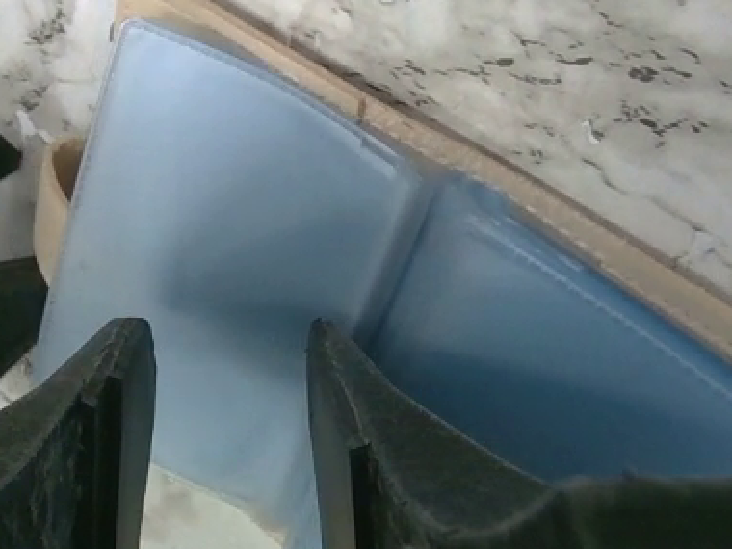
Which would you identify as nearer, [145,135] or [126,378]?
[126,378]

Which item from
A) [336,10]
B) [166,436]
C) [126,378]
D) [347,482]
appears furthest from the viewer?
[166,436]

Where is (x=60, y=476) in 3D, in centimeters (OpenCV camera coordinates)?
(-3.0, 2.0, 8.1)

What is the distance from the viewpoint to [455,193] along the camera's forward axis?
0.13 metres

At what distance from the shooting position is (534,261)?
127 mm

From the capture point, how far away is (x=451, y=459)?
8.7cm

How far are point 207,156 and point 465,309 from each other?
5.3cm

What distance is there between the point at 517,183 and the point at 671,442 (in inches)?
1.66

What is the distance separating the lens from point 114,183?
15.8cm

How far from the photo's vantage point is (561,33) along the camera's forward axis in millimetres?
117

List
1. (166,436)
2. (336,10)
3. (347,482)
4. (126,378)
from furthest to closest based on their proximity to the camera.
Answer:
(166,436) > (336,10) > (126,378) > (347,482)

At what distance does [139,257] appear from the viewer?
0.16 meters

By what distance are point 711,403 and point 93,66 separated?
0.450 feet

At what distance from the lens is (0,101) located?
0.20m

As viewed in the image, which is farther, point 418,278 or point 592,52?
point 418,278

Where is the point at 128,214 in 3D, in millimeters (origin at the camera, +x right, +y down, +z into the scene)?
(-46, -12, 158)

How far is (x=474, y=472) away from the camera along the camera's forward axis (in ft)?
0.27

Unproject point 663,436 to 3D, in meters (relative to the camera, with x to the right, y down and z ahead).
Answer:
(0.041, 0.023, 0.125)

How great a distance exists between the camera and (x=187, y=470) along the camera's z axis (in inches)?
7.13

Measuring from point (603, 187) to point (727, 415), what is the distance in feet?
0.11

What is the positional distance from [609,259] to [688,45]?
31mm

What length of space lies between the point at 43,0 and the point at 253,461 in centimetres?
11.3
